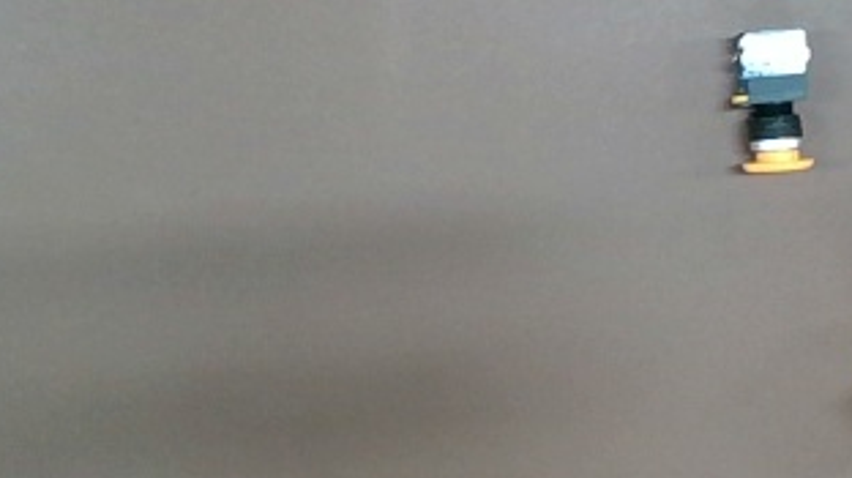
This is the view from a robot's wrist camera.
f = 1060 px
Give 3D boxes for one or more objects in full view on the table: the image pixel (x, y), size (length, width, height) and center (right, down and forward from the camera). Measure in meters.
- small toy figure: [771, 66]; [0.074, 0.040, 0.030]; [0.186, -0.074, 0.556] m

